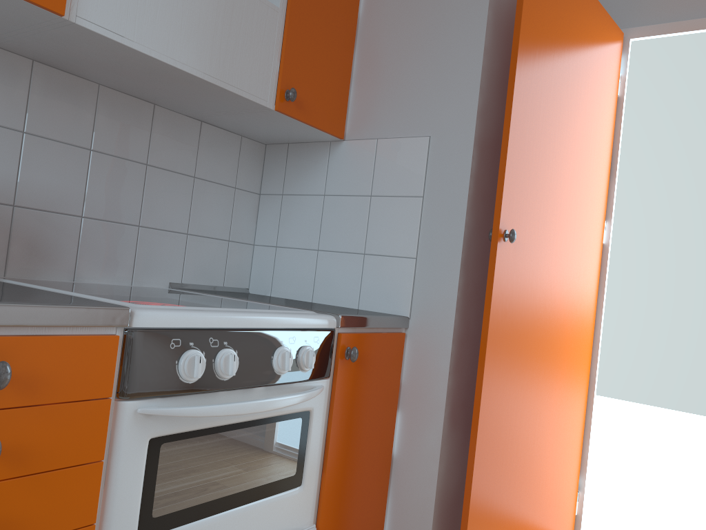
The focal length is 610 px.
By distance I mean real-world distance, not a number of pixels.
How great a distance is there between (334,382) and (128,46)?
93 centimetres

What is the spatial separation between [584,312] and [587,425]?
45 centimetres

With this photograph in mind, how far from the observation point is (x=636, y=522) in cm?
603

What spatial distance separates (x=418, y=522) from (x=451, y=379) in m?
0.42

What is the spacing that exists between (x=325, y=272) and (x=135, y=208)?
2.07 ft

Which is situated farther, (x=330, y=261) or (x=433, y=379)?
(x=330, y=261)

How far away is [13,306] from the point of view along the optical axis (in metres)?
0.88

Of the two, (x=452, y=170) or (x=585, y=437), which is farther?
(x=585, y=437)

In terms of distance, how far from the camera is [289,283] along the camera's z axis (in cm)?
211

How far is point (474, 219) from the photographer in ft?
5.95

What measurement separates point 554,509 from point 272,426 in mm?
1298

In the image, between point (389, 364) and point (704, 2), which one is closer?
point (389, 364)

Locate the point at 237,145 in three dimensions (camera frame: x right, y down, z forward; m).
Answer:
(-0.34, -0.39, 2.13)

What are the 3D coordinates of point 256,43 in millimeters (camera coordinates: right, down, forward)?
(-217, -592, 1683)

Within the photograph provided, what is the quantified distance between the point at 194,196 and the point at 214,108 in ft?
1.05

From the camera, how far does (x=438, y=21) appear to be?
1.87 m

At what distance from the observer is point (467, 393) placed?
1862 millimetres

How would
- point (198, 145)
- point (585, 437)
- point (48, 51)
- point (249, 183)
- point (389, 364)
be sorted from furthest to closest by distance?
point (585, 437) > point (249, 183) > point (198, 145) > point (389, 364) > point (48, 51)

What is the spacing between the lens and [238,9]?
162 centimetres

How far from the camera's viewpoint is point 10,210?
1.52 m

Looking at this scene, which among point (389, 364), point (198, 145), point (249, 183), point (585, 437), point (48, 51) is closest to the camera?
point (48, 51)

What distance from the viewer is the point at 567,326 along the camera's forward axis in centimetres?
212

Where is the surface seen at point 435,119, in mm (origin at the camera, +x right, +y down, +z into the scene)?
(304, -420, 1847)
